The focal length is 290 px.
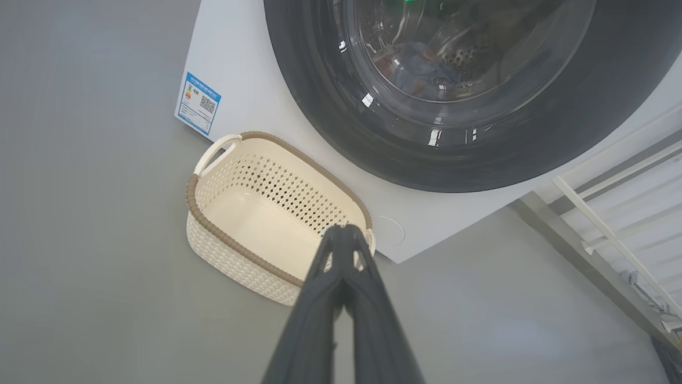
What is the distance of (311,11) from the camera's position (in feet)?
1.118

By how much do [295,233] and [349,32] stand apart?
379 millimetres

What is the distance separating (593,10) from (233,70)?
0.472 m

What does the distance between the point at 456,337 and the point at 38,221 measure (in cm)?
80.7

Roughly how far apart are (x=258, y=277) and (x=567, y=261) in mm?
1635

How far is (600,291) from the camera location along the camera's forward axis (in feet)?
4.518

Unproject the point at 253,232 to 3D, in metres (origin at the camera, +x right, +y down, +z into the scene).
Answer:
(-0.160, 0.075, 0.535)

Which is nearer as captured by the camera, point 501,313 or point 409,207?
point 409,207

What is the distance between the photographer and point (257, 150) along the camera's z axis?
0.509m

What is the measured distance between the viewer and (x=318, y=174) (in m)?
0.532

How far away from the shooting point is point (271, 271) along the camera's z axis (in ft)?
1.218

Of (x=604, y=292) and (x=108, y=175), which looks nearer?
(x=108, y=175)

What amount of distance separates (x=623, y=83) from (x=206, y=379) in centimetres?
61.8

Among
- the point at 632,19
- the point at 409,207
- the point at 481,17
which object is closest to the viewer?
the point at 632,19

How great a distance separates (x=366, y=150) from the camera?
1.410 ft

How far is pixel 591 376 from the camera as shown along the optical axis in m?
0.935

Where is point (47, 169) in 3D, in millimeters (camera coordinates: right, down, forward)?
(-420, -32, 402)

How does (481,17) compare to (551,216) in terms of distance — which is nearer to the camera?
(481,17)

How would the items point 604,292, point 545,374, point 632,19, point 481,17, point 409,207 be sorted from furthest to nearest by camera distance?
1. point 604,292
2. point 545,374
3. point 409,207
4. point 481,17
5. point 632,19

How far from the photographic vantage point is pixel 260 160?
52.6 cm

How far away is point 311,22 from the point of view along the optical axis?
349 mm

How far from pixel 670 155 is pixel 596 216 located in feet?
1.316

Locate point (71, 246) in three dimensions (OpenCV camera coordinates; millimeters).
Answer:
(-354, 72, 374)
